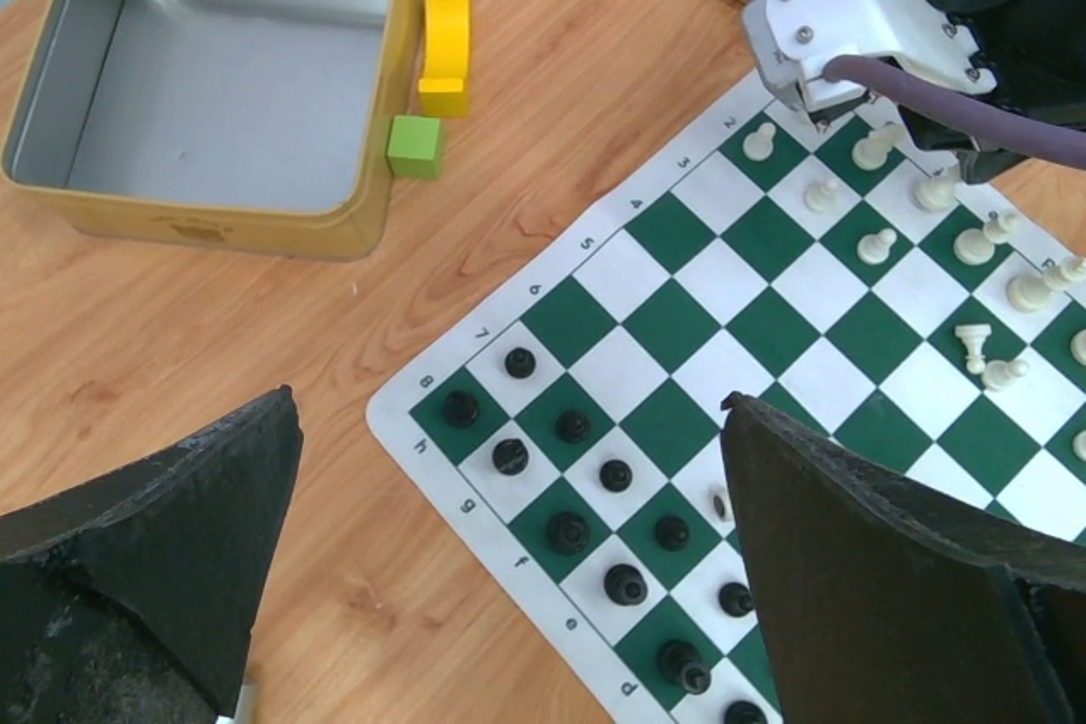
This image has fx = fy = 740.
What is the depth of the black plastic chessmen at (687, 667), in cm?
31.4
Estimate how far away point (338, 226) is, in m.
0.359
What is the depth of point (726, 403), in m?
0.365
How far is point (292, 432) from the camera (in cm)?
14.4
